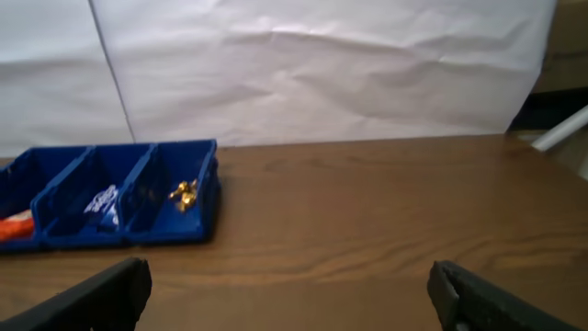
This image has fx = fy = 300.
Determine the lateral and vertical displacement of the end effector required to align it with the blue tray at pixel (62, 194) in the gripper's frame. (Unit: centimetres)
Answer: Left: 31.3 cm, down: 14.6 cm.
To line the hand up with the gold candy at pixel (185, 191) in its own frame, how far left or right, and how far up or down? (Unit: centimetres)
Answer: Left: 17.9 cm, down: 18.8 cm.
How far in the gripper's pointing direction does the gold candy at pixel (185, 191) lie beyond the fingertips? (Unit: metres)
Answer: Roughly 0.331 m.
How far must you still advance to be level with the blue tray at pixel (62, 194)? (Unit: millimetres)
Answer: Roughly 256 mm.
